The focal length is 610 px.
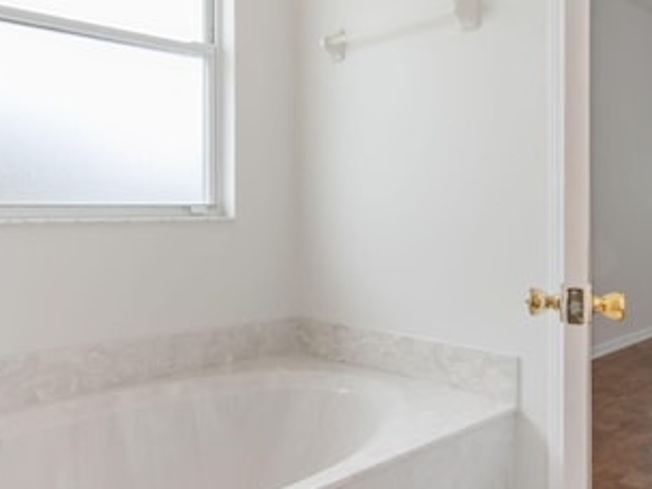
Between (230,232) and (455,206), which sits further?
(230,232)

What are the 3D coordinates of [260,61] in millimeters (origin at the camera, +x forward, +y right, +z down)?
(2406, -256, -738)

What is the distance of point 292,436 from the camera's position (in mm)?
2161

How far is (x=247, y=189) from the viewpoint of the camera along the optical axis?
7.90 ft

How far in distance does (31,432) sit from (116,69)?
120cm

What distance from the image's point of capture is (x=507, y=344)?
6.09 feet

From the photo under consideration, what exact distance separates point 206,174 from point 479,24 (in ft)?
3.83

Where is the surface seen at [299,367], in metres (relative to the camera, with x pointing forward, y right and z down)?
(2.30, -0.09, 0.45)

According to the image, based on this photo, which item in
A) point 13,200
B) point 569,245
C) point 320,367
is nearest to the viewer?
point 569,245

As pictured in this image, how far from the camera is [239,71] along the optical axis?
2.35m

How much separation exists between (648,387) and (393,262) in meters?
2.31

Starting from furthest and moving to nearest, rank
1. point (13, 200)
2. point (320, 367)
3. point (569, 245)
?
point (320, 367) > point (13, 200) > point (569, 245)

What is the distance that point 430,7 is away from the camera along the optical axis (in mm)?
1984

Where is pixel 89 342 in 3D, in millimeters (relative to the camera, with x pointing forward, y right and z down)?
(2035, -754, 305)

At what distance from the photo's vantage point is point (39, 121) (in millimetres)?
2003

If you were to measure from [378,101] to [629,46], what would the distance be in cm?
330

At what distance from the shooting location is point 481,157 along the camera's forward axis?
1880 mm

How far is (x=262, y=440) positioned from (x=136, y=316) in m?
0.61

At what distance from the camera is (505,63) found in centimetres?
179

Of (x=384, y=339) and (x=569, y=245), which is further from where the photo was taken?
(x=384, y=339)

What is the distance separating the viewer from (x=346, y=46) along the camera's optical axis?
2.28 m

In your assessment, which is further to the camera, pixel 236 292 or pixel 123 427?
pixel 236 292

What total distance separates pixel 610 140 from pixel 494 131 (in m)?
2.93
